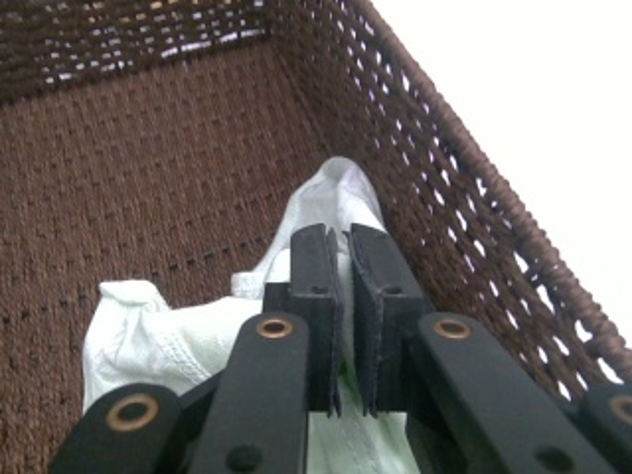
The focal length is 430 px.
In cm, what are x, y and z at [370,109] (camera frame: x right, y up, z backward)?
(2.6, 6.2, -21.1)

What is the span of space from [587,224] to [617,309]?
0.055 meters

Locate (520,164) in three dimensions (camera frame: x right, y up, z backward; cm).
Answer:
(13.8, 4.9, -29.6)

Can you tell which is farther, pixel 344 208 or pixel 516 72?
pixel 516 72

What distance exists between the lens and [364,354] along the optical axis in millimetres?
87

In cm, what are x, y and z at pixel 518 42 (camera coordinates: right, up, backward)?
(16.7, 16.1, -36.1)

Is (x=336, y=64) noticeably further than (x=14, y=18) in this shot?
No

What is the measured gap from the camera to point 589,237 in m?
0.268

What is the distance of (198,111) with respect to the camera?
0.313 m

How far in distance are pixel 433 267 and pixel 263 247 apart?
105 millimetres

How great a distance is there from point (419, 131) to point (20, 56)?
300mm

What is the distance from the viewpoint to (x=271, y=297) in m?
0.087

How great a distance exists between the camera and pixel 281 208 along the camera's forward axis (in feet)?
0.891

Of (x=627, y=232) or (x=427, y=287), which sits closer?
(x=427, y=287)

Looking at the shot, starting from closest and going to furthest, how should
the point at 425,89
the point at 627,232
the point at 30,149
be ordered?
the point at 425,89
the point at 627,232
the point at 30,149

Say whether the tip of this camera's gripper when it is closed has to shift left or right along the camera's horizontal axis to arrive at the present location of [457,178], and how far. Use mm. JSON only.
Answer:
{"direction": "right", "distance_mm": 47}

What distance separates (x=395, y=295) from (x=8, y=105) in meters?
0.363

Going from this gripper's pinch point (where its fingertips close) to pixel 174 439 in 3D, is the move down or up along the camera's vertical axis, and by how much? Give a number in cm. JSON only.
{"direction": "down", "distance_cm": 1.9}

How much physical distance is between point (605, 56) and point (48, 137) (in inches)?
17.08

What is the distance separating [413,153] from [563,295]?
83 millimetres

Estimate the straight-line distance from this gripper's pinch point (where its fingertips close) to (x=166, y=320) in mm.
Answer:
59

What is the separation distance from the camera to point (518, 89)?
33.2 centimetres

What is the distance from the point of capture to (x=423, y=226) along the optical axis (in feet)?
0.633

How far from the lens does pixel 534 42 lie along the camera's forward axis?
1.183 ft

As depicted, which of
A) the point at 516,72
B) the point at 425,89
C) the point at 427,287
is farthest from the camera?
the point at 516,72

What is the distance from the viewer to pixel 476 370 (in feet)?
0.203

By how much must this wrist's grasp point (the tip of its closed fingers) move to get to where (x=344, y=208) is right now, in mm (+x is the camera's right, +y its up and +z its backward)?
(5, 17, -23)
